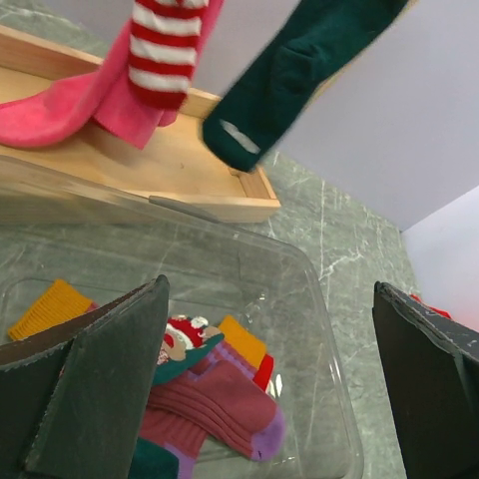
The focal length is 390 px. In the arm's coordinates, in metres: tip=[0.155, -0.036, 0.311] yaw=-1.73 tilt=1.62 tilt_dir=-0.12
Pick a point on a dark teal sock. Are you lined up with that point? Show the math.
Dark teal sock: at (153, 461)
Going straight down, the gripper lands at: (21, 448)
Gap right in the image ≈ 0.084 m
Gap up in the image ≈ -0.005 m
Image right, in the arm's axes = (cos(yaw), sin(yaw)) = (cos(-1.73), sin(-1.73)) = (-0.159, -0.987)
Image up, in the arm's axes = (-sin(yaw), cos(yaw)) = (0.987, -0.159)
Move = gap right * image right + gap up * image up = 0.084 * (-0.159, -0.987) + (-0.005) * (0.987, -0.159) = (-0.018, -0.082) m
New position = tip + move = (0.155, -0.036) + (-0.018, -0.082) = (0.137, -0.118) m
Distance to move = sqrt((-0.018)^2 + (-0.082)^2) = 0.084 m
Lined up (within 0.02 m)? 0.084 >= 0.02, so no
